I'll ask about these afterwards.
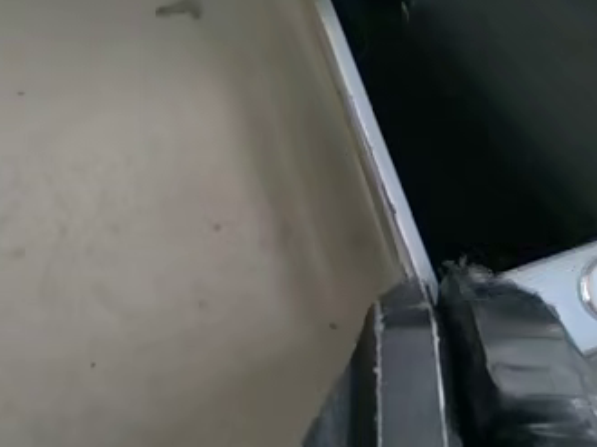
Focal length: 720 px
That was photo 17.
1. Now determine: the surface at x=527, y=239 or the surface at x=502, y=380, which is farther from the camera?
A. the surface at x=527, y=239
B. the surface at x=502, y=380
A
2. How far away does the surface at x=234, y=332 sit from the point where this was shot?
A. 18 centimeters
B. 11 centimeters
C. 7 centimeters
B
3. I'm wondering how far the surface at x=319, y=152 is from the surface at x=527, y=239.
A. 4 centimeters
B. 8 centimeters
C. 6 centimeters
A
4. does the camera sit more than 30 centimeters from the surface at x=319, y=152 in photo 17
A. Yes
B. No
B
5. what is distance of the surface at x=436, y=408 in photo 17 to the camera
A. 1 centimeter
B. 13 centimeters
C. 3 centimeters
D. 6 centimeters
D
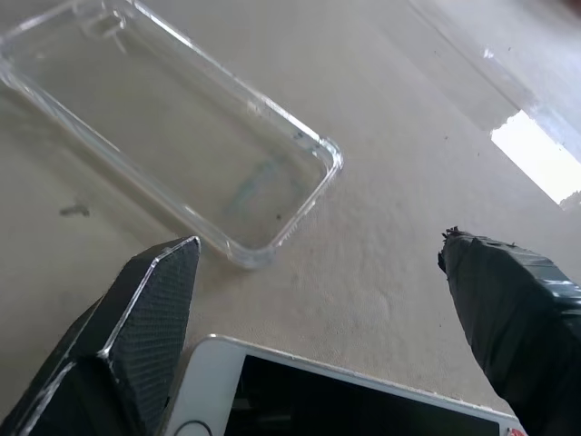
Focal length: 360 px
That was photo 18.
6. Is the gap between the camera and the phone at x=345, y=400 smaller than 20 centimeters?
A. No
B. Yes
B
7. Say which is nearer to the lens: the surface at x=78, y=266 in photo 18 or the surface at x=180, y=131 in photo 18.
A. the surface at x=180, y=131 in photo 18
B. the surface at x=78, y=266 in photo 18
B
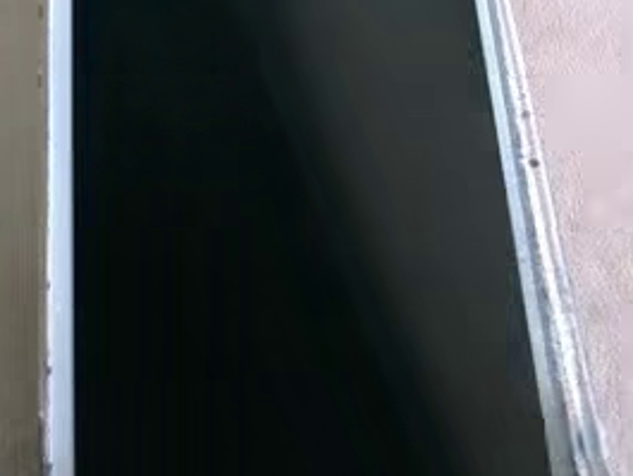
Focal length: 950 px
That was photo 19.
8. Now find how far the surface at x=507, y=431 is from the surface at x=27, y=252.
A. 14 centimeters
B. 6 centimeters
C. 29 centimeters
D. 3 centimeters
B
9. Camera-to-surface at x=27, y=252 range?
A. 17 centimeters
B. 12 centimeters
B
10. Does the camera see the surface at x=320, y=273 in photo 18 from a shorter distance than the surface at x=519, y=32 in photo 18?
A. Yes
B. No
A
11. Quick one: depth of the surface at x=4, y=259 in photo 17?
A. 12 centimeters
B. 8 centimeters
A
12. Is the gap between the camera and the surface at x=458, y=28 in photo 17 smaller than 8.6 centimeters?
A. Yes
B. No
B
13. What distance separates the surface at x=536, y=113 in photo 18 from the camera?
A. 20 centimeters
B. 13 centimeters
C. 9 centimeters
A
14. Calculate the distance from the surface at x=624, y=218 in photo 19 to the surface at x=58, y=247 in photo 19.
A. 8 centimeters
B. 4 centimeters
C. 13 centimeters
A
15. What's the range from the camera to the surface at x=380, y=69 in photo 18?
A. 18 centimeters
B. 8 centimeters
A
